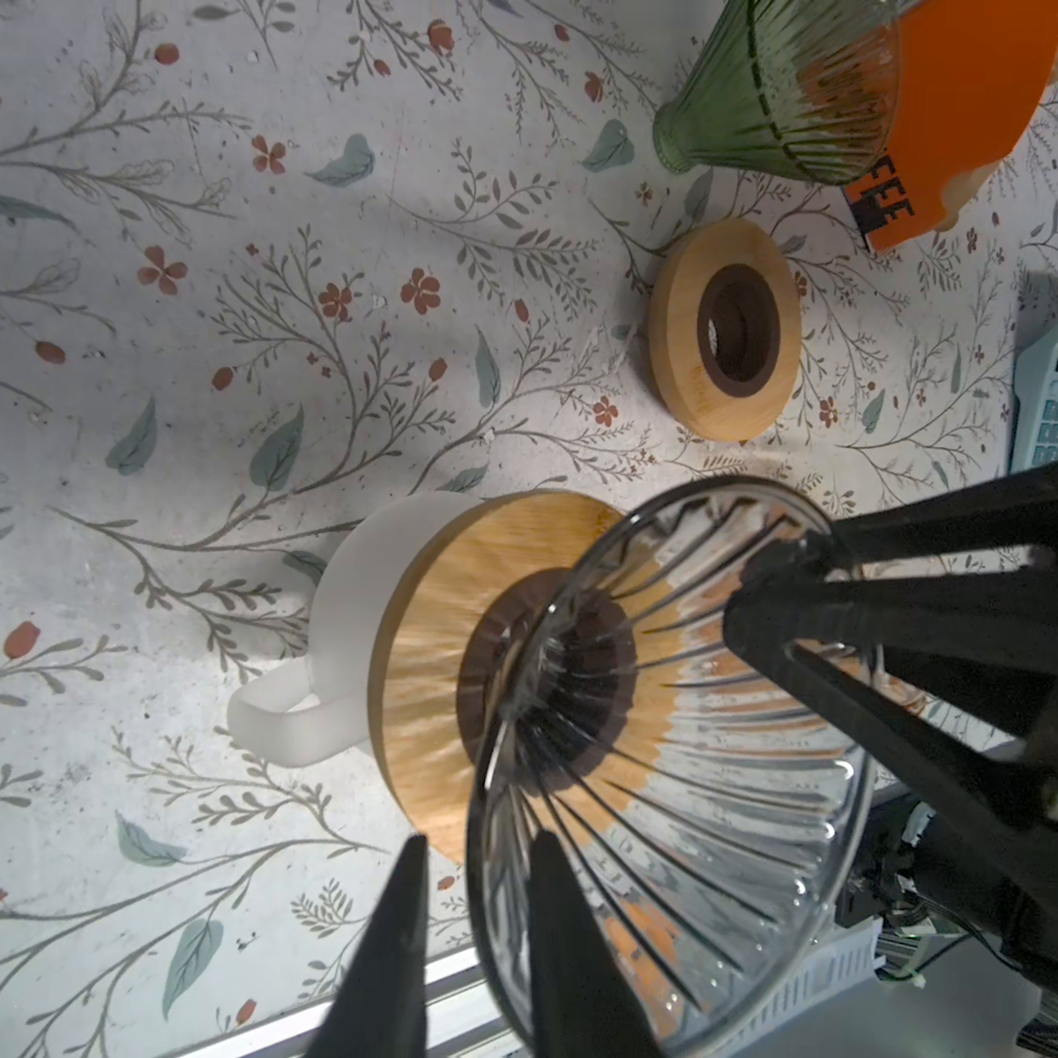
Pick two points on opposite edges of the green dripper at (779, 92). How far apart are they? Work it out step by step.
True size ≈ 9.0 cm
Opposite edges: (682, 92), (897, 92)
Apparent size = 897 − 682 = 215 px
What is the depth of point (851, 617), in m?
0.122
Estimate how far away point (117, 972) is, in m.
0.207
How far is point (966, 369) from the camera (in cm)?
45.2
